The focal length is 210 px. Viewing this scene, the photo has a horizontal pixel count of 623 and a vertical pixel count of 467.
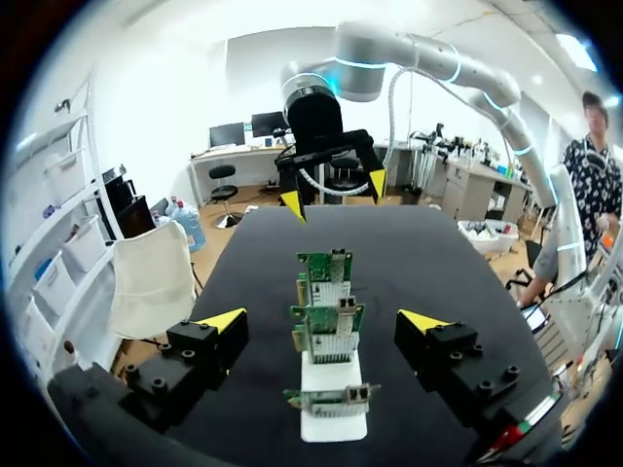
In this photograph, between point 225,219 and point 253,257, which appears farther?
point 225,219

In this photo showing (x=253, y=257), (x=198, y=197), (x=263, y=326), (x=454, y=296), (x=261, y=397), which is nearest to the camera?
(x=261, y=397)

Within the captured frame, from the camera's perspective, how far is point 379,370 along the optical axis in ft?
0.79

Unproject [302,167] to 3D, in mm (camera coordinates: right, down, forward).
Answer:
(-25, -97, 269)

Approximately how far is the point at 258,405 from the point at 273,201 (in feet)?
8.55

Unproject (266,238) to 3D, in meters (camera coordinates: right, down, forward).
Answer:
(-0.144, 0.002, 0.527)

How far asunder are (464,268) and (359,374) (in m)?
0.36

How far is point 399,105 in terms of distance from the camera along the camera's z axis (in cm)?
233.1

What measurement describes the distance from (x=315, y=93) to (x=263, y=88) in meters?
2.96

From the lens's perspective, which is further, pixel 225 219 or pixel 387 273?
pixel 225 219

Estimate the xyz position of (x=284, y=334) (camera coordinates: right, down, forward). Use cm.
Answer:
(-5.8, 15.4, 29.9)

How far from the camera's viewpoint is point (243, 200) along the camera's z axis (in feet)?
8.92

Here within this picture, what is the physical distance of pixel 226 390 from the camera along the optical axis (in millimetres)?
207

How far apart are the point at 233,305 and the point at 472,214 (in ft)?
7.10

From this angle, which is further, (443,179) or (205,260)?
(443,179)

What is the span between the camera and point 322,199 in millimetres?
2401

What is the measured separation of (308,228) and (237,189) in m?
1.75

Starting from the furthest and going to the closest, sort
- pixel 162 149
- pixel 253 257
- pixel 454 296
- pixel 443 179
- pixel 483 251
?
1. pixel 443 179
2. pixel 162 149
3. pixel 483 251
4. pixel 253 257
5. pixel 454 296

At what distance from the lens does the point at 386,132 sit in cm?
254.0

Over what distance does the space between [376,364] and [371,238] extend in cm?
32.9

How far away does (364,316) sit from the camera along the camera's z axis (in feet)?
1.06

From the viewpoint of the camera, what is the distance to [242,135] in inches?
101.75

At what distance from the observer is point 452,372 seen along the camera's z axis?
4.8 cm
